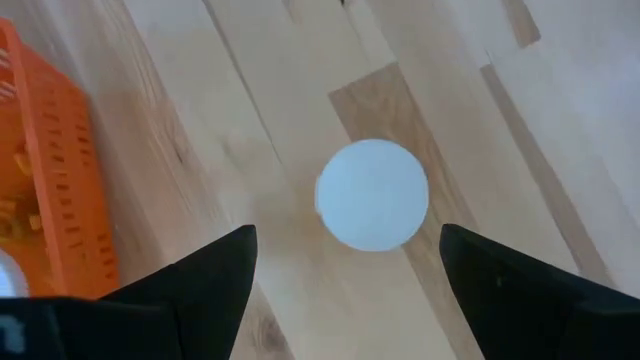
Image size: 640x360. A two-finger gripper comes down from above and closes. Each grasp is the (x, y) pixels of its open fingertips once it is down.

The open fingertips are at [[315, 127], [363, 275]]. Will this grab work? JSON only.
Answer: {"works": true}

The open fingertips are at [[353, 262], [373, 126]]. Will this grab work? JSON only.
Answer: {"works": true}

